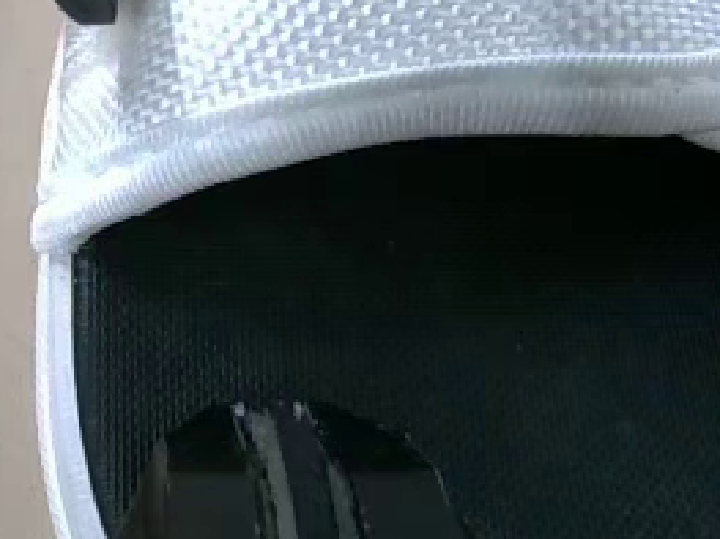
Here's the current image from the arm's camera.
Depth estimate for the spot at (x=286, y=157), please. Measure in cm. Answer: 9.5 centimeters
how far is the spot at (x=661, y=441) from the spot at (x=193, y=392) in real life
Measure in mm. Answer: 49 millimeters
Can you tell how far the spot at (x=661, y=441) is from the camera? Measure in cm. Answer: 11.4 centimeters
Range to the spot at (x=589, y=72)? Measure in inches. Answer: 3.8 inches
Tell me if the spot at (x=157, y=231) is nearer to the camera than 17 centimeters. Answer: yes
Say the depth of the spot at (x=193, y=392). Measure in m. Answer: 0.100 meters
